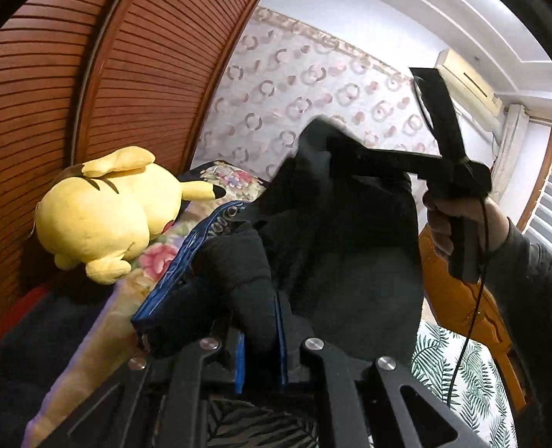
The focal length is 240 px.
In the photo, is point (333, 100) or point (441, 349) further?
point (333, 100)

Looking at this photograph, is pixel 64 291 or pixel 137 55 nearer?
pixel 64 291

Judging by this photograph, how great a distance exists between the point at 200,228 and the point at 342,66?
193.8cm

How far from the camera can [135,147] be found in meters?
0.47

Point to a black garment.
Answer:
(349, 251)

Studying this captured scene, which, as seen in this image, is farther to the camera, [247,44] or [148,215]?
[247,44]

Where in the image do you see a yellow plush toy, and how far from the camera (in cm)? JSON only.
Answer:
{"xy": [108, 213], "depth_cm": 33.1}

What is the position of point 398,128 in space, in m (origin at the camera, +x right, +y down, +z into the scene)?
(1.050, -0.827, 1.694)

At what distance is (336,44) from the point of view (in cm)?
146.5

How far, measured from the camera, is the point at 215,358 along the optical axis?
0.227 ft

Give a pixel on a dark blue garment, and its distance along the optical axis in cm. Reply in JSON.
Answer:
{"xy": [185, 274], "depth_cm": 16.8}

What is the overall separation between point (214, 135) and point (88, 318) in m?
1.84

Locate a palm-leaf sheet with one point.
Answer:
[468,385]

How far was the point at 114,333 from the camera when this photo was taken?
0.31 m

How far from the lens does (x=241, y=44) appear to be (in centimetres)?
151.3

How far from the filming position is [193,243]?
213mm

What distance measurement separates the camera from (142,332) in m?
0.11

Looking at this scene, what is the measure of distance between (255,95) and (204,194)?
4.781 ft

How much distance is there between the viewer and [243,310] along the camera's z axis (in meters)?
0.09

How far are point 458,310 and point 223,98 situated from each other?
2.45 meters

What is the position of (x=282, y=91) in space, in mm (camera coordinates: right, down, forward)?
(66, -1068, 1679)
